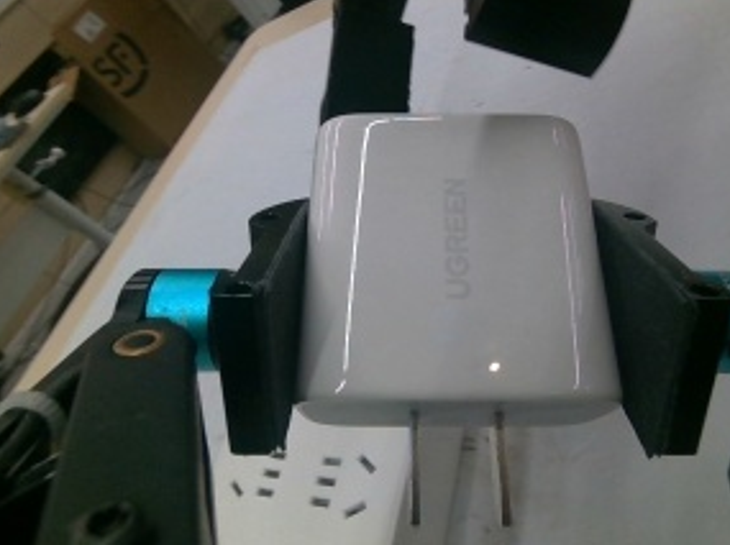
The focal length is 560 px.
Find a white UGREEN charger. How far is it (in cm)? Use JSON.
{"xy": [459, 333], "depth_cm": 8.8}
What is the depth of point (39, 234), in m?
2.743
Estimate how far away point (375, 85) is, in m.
0.157
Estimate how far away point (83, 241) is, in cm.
276.8
